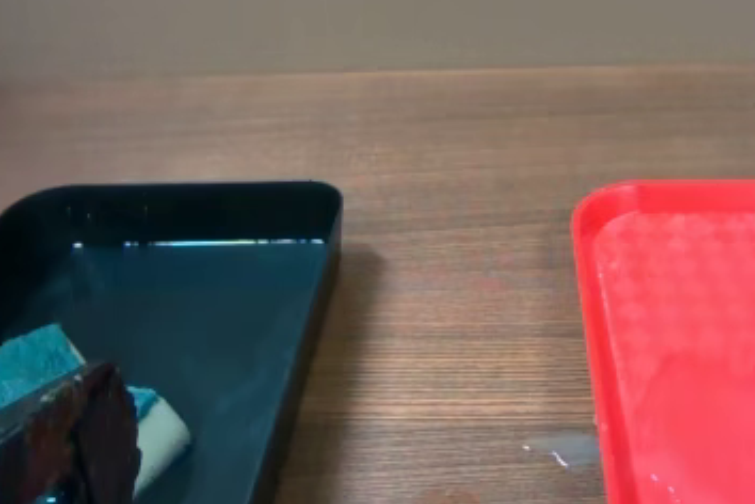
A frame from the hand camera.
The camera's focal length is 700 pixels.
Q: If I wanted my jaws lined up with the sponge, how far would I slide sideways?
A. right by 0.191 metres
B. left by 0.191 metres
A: B
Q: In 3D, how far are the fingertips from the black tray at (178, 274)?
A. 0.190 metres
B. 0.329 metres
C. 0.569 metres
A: B
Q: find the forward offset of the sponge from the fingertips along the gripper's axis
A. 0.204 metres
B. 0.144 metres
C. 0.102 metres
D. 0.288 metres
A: B
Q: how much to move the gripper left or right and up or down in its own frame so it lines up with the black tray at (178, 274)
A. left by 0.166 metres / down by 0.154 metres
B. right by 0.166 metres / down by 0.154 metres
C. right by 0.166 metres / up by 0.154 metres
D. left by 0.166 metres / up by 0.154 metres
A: A
